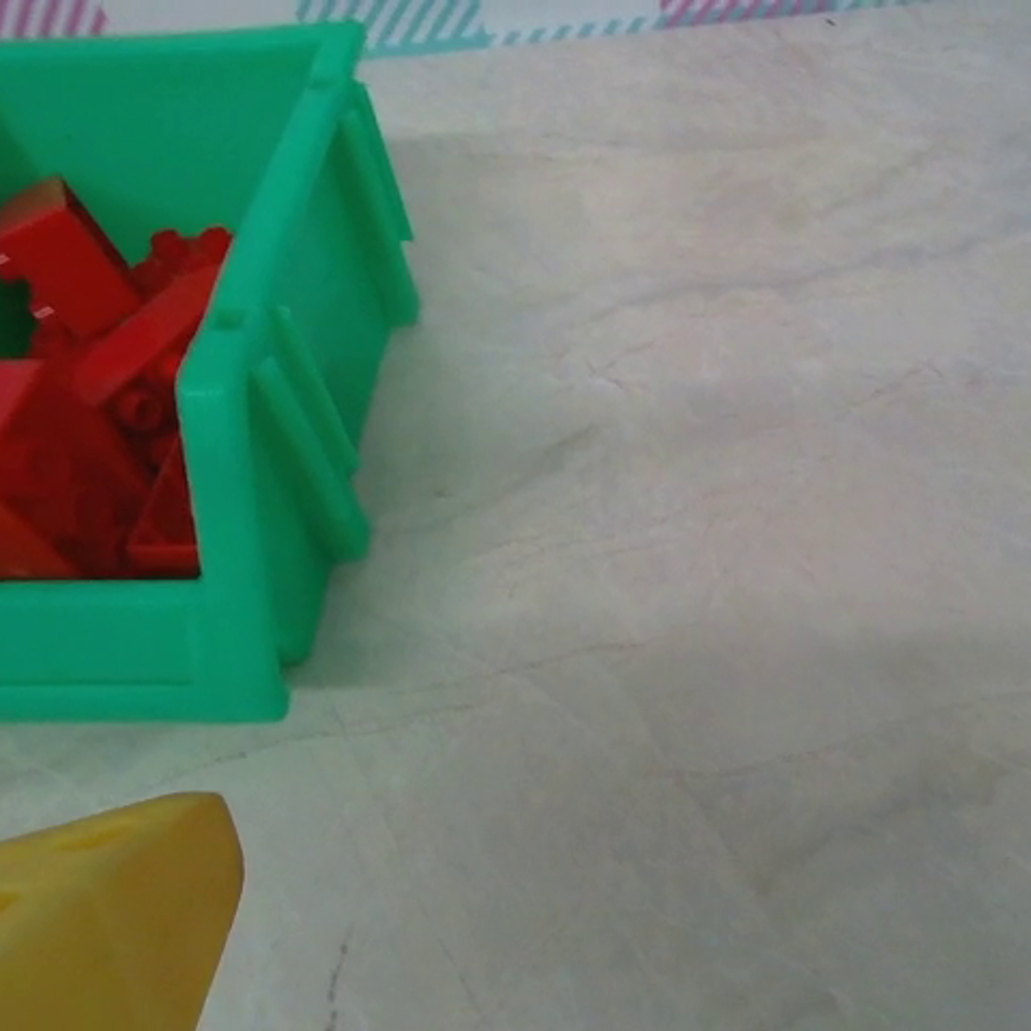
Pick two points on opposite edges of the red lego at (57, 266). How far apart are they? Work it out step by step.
Actual size: about 2.4 cm
Opposite edges: (31, 289), (102, 230)
Size in pixels = sqrt((102 - 31)^2 + (289 - 230)^2) = 92 px
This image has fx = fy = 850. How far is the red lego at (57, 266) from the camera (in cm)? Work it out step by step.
Depth = focal length * actual size / size in pixels = 850 * 2.4 / 92 = 22.2 cm
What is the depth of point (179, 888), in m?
0.083
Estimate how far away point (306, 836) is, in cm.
17.7
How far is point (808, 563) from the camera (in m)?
0.209
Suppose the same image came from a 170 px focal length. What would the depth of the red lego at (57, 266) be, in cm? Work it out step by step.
Depth = focal length * actual size / size in pixels = 170 * 2.4 / 92 = 4.4 cm
